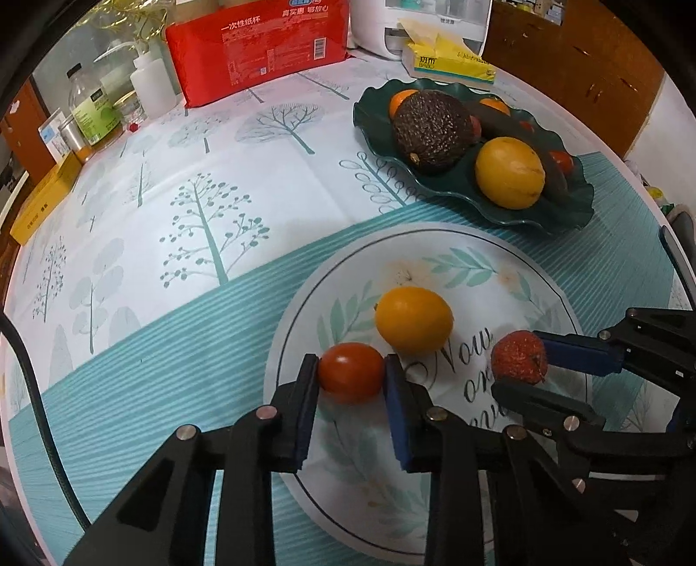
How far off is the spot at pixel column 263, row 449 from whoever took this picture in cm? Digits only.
6.1

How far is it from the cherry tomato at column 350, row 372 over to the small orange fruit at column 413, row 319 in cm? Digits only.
3.5

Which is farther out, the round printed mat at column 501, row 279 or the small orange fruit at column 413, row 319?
round printed mat

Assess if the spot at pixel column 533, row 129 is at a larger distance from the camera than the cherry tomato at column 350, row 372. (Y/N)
Y

